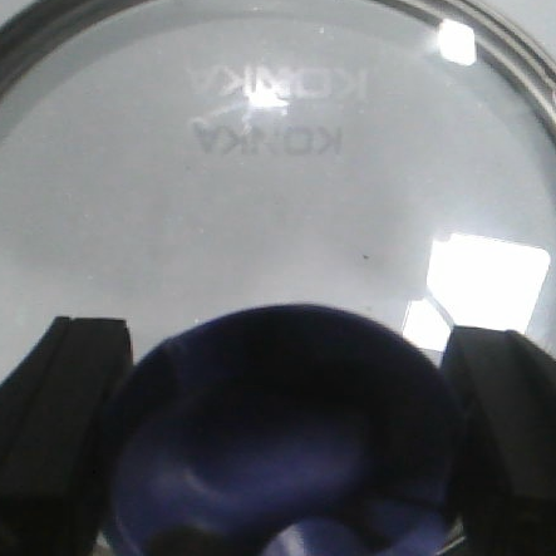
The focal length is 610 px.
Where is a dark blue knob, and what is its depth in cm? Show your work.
Position in the image: (285, 443)
Endpoints: (107, 430), (454, 430)
Apparent size = 454 - 107 = 347 px
True size ≈ 5.2 cm
Depth = focal length × true size / apparent size = 610 × 5.2 / 347 = 9.1 cm
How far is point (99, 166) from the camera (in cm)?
14.2
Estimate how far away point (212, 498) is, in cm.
9.3
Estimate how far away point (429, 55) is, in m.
0.138
